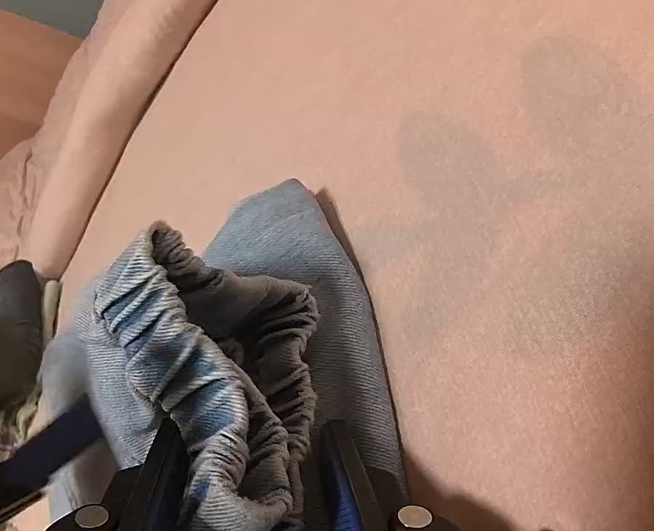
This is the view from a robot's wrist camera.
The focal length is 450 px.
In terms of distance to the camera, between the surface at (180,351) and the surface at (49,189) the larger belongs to the surface at (49,189).
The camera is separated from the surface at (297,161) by 177 mm.
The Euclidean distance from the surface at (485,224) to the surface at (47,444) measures 133 mm.
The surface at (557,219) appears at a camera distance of 87 mm.
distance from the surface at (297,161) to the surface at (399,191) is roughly 61 mm
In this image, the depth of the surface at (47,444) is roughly 104 mm.
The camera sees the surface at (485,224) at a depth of 103 mm.
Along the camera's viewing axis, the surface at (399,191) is 129 mm out.
